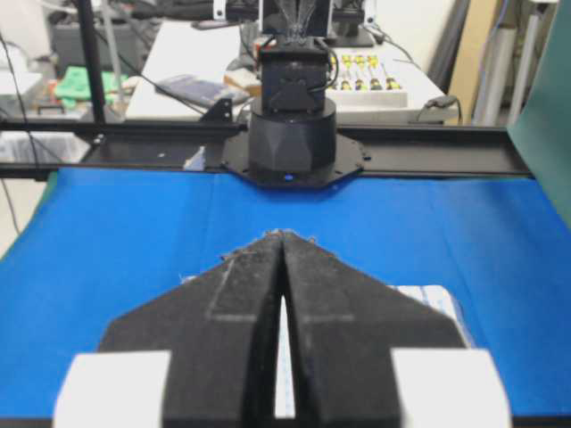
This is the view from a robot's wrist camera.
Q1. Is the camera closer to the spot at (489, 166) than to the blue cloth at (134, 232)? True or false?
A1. false

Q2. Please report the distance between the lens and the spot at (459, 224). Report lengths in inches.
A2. 27.3 inches

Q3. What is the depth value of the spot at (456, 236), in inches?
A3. 26.4 inches

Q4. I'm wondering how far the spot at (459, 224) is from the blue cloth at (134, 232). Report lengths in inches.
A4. 15.1 inches

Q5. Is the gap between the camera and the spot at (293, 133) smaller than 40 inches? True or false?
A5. true

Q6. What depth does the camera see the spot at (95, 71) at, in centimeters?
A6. 92.5 centimeters

